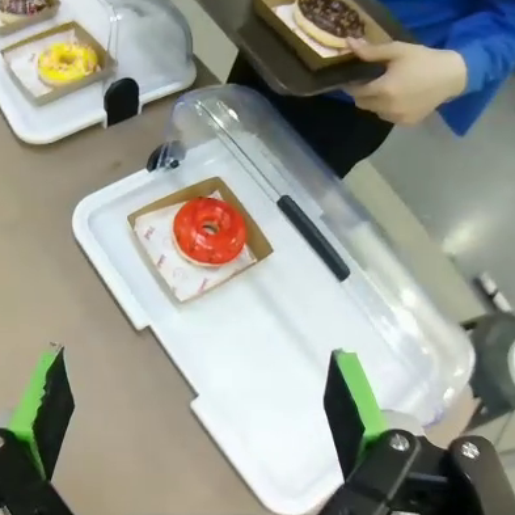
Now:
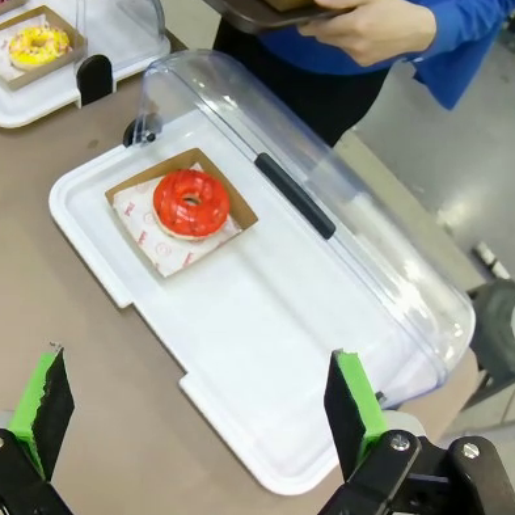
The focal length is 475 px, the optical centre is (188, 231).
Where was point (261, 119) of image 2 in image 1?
[285, 159]
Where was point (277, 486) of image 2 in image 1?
[278, 507]
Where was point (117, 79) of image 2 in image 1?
[143, 102]
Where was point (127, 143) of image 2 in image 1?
[151, 168]
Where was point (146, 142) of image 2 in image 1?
[169, 168]
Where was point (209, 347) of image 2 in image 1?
[219, 371]
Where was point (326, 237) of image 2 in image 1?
[340, 279]
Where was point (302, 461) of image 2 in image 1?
[303, 484]
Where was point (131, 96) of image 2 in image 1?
[157, 121]
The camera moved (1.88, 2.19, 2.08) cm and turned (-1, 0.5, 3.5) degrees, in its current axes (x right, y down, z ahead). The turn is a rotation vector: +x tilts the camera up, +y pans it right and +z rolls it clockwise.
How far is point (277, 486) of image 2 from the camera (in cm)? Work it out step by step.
In image 1: (278, 507)
Lens distortion: too large to triangulate
Depth ~ 43.7 cm
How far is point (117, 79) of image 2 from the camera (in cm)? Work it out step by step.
In image 1: (143, 102)
Lens distortion: too large to triangulate
Depth ~ 66.7 cm
